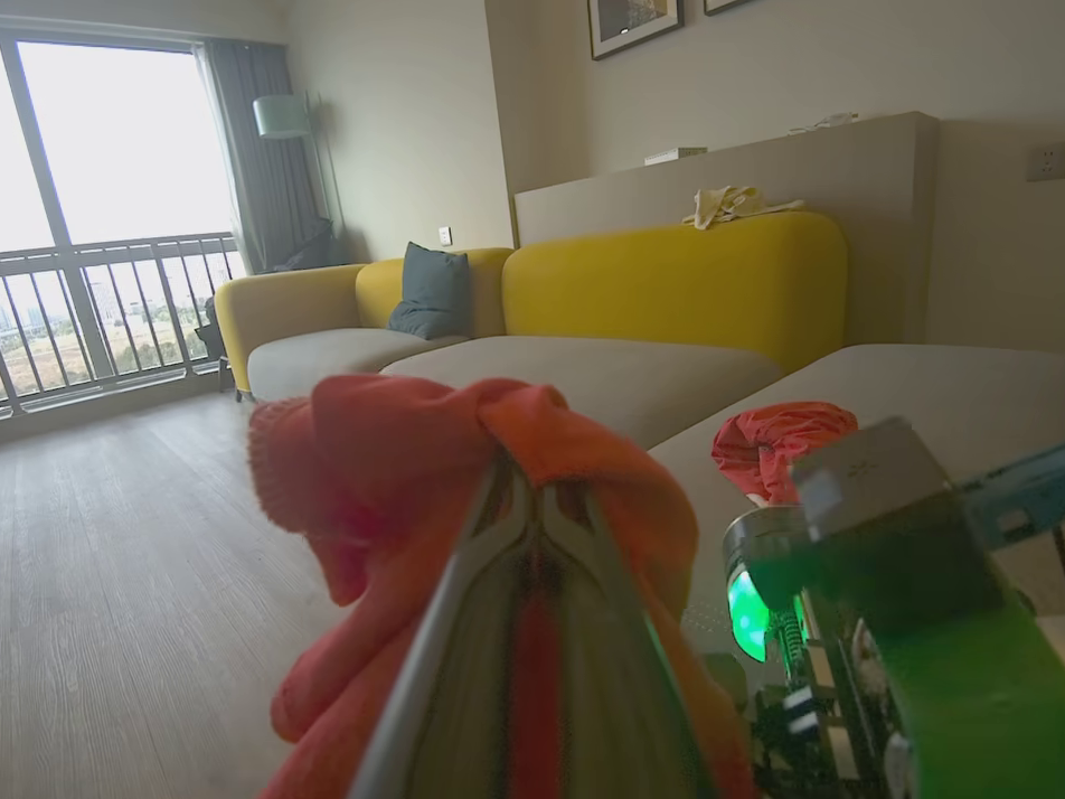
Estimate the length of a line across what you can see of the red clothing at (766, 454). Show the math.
True span ~ 12.1 cm
Edge pixels: (739, 487), (811, 401)
Span in pixels = sqrt((811 - 739)**2 + (487 - 401)**2) = 112 px
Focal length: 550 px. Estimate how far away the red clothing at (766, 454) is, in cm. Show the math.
Depth = focal length * true span / span in pixels = 550 * 12.1 / 112 = 59.4 cm
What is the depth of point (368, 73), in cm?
285.5
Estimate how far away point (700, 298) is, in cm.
147.7
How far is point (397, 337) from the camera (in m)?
2.187
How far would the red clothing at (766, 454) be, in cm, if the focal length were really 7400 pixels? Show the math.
Depth = focal length * true span / span in pixels = 7400 * 12.1 / 112 = 799.5 cm
